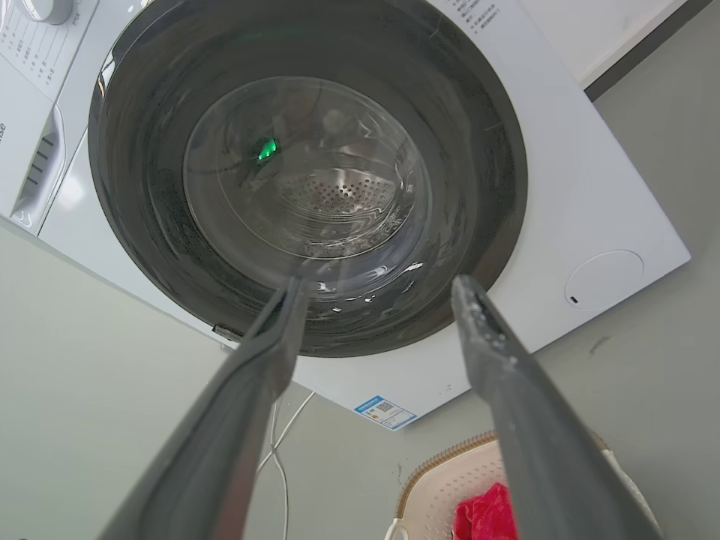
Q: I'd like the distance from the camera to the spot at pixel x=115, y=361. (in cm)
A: about 122.2 centimeters
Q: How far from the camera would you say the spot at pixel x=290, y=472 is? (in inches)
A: about 42.9 inches
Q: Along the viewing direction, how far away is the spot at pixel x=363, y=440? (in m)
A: about 0.913 meters
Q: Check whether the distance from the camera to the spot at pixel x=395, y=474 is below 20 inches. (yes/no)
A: no
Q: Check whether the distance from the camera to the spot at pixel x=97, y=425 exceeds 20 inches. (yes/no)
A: yes
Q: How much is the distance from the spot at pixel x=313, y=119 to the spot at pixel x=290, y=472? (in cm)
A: about 102.9 centimeters
